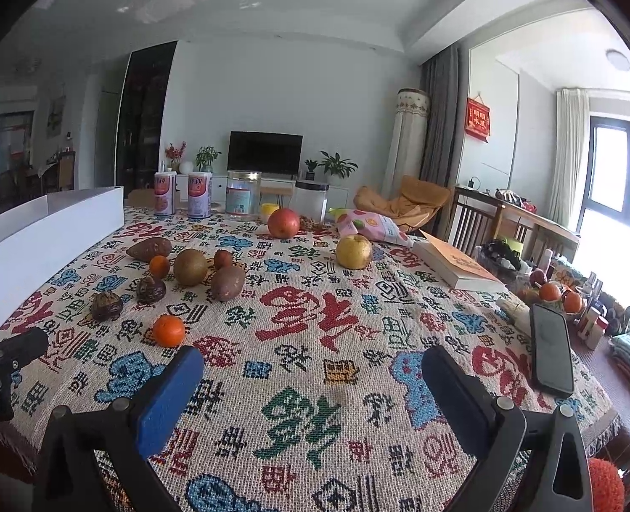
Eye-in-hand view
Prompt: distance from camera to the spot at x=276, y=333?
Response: 26.1 cm

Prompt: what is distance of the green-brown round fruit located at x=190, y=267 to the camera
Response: 30.5 cm

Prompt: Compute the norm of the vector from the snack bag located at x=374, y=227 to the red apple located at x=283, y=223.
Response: 22.3 cm

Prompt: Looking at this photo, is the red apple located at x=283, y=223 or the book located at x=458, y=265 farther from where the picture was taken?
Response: the red apple

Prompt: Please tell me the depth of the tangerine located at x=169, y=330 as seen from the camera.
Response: 20.6 cm

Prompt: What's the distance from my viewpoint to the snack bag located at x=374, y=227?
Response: 61.1 cm

